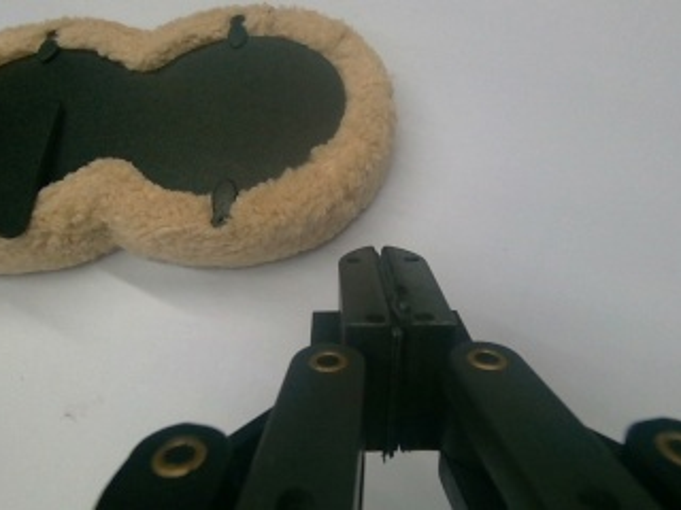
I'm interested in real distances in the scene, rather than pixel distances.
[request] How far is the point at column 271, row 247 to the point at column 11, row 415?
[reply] 107 millimeters
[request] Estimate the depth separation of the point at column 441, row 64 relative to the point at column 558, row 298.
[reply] 66 millimeters
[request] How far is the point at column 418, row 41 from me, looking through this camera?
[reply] 245 millimeters
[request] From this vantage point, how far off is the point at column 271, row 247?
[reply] 168 millimeters
